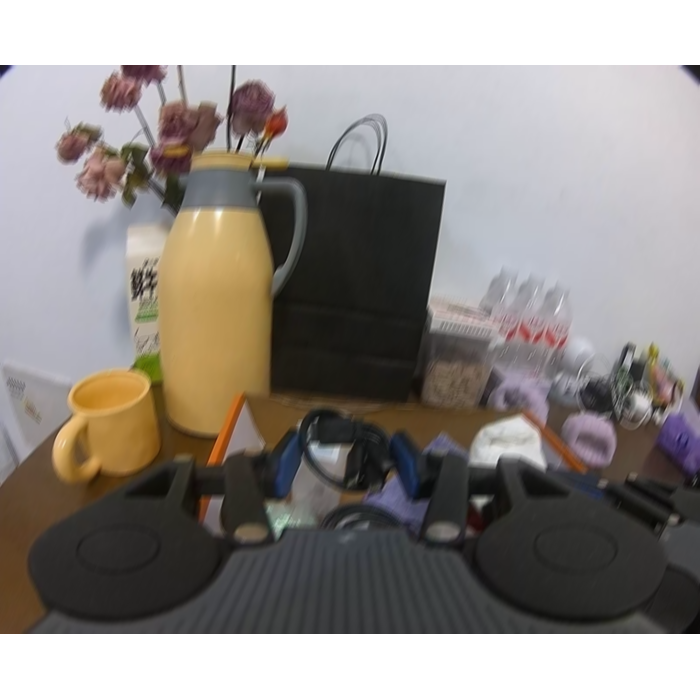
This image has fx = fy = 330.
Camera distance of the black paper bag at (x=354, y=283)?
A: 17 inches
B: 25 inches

A

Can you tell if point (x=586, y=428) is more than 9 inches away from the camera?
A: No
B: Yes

B

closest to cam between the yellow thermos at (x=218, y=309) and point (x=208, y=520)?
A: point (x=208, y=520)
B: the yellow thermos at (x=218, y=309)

A

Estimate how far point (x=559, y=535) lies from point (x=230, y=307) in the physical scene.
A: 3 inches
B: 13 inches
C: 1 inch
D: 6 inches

B

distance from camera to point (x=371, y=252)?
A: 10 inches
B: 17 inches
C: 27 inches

B

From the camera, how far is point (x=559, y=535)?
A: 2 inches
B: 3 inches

A

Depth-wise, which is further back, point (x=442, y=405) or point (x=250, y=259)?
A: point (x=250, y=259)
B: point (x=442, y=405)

B

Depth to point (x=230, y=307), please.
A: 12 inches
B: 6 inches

A

